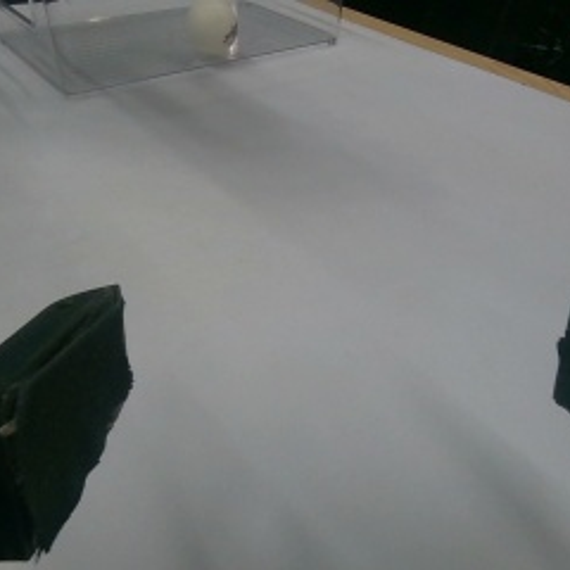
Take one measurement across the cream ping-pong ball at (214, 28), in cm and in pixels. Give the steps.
Physical size ~ 3.6 cm
Edge pixels: (188, 28), (236, 28)
Size in pixels = 236 - 188 = 48 px
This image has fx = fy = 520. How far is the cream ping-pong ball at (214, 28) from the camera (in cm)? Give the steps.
Distance from the camera = focal length * physical size / size in pixels = 520 * 3.6 / 48 = 39.0 cm
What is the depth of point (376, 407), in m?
0.172
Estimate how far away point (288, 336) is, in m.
0.193
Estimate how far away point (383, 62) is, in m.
0.426
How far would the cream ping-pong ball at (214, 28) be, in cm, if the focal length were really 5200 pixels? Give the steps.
Distance from the camera = focal length * physical size / size in pixels = 5200 * 3.6 / 48 = 390.0 cm
